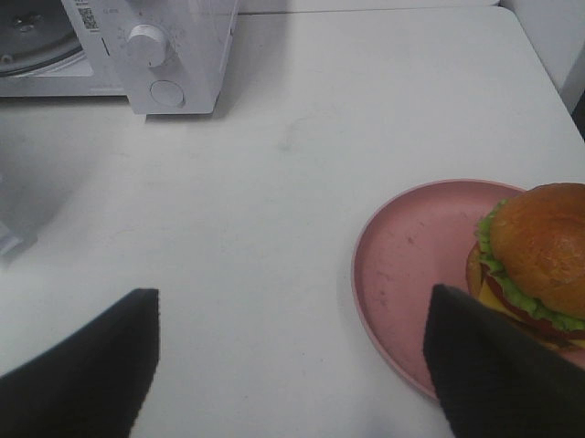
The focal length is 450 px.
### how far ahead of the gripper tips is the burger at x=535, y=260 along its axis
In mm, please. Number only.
134

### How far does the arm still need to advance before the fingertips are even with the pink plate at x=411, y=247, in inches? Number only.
9.9

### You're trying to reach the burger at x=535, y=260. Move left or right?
right

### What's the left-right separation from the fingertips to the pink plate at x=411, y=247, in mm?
109 to the right

